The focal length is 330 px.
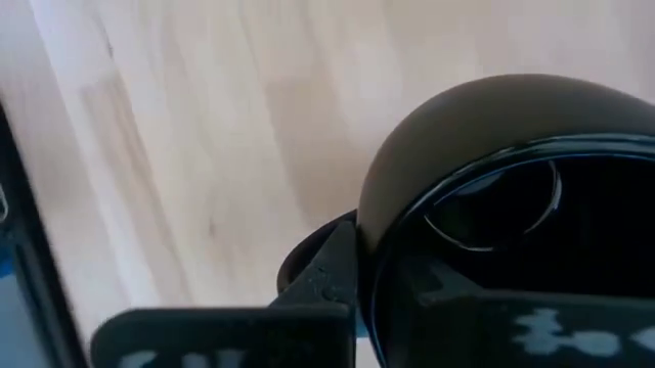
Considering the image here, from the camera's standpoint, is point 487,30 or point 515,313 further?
point 487,30

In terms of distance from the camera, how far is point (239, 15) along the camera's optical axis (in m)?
0.226

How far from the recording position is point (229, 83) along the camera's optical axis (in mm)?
228

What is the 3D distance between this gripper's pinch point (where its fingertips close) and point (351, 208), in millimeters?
118

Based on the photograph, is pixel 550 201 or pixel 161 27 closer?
pixel 550 201

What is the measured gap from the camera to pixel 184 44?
0.230m

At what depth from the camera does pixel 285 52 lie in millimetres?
225

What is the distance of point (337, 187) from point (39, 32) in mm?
241

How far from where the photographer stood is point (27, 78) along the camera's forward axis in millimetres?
238

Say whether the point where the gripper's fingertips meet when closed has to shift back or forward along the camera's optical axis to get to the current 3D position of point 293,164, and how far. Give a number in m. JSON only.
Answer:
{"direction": "forward", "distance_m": 0.119}

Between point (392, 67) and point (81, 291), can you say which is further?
point (81, 291)

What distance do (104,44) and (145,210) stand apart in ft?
0.397

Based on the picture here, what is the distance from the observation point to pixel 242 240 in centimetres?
23.2

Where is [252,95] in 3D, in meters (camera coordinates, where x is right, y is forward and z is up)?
(-0.052, 0.228, 0.061)

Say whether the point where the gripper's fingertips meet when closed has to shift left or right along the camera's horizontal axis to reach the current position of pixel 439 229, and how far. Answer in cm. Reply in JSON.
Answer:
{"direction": "right", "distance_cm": 3.4}

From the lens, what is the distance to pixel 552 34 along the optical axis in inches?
8.46

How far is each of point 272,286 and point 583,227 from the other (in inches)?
7.15

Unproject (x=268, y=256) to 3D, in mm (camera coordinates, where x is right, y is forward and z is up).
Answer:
(-41, 232, -50)

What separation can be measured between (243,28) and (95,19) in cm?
10.7

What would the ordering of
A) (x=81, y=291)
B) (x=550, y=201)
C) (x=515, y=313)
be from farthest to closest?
1. (x=81, y=291)
2. (x=550, y=201)
3. (x=515, y=313)

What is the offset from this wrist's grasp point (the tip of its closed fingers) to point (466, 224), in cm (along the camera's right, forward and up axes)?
(4.5, 2.4, 0.3)

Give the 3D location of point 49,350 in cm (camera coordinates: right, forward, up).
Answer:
(-20.2, 24.0, -12.0)

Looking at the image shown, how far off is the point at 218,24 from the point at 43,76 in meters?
0.134

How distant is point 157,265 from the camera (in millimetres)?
237

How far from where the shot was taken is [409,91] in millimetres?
222

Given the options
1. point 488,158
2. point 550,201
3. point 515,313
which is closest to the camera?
point 515,313
